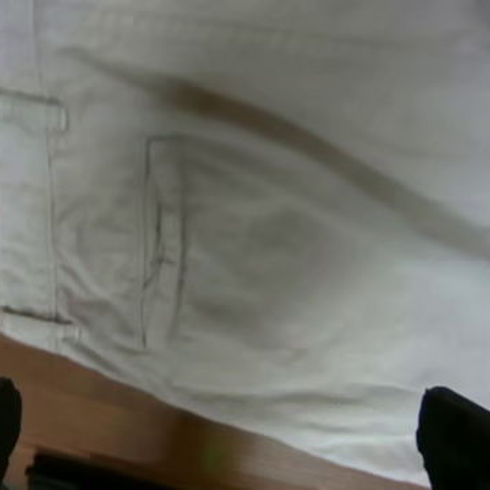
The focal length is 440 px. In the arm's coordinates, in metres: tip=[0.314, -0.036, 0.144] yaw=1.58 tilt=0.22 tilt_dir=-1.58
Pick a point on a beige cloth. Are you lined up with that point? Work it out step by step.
Beige cloth: at (327, 195)
Going straight down, the gripper lands at: (285, 187)
Error right in the picture ≈ 0.021 m
Error up in the picture ≈ -0.002 m
Picture right, in the arm's axes = (cos(yaw), sin(yaw)) = (cos(1.58), sin(1.58)) = (-0.009, 1.000)
Picture up, in the arm's axes = (-sin(yaw), cos(yaw)) = (-1.000, -0.009)
Move = error right × picture right + error up × picture up = 0.021 × (-0.009, 1.000) + (-0.002) × (-1.000, -0.009) = (0.002, 0.021) m
Goal = tip + move = (0.314, -0.036) + (0.002, 0.021) = (0.316, -0.015) m
Distance to move = √(0.002² + 0.021²) = 0.021 m
Lined up (within 0.02 m)? 0.021 ≥ 0.02, so no
